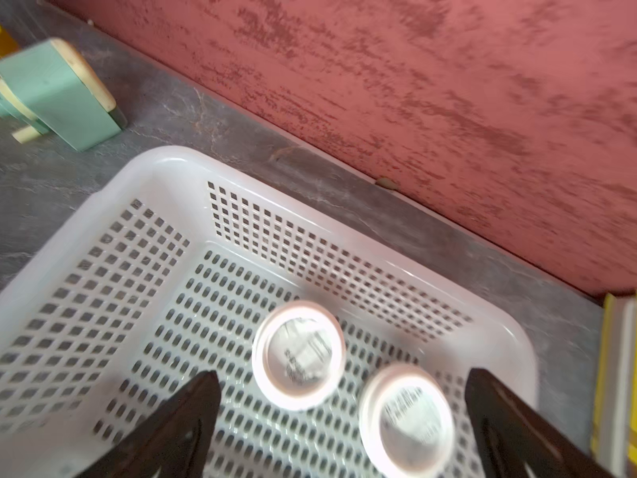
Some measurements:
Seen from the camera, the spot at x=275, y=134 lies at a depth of 35.3 centimeters.
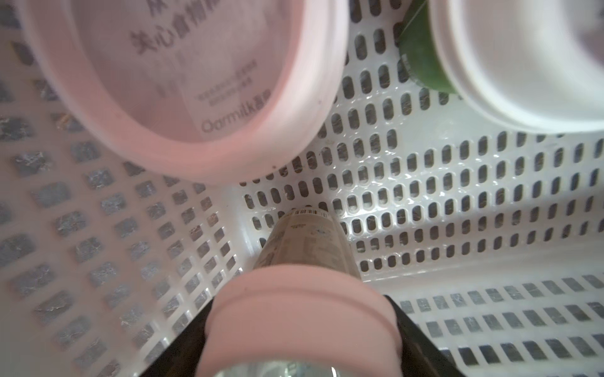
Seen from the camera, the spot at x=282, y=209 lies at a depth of 14.3 centimeters.
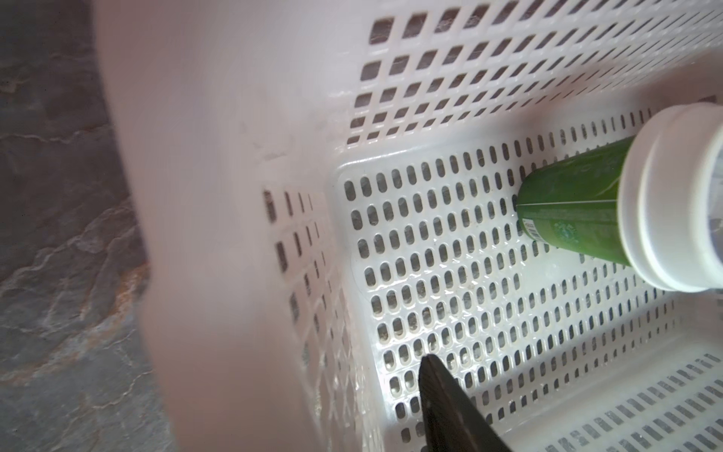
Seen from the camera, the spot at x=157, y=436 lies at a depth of 12.8 centimeters.
